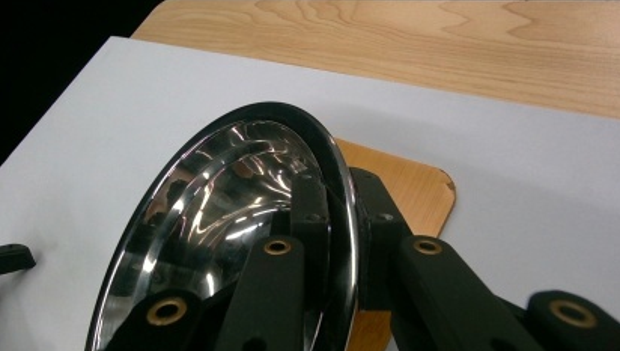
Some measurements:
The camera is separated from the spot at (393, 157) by 0.160 meters.
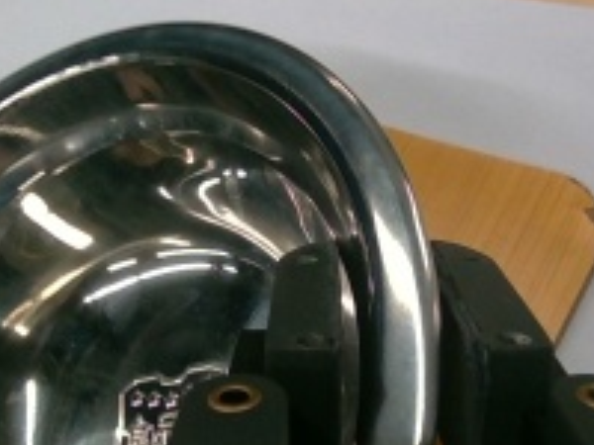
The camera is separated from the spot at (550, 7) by 0.151 meters.
